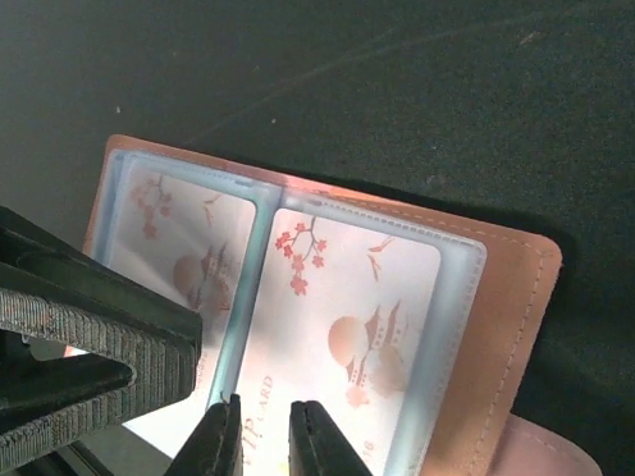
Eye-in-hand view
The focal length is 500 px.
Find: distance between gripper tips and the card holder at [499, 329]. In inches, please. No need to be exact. 2
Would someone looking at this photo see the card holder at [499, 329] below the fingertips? no
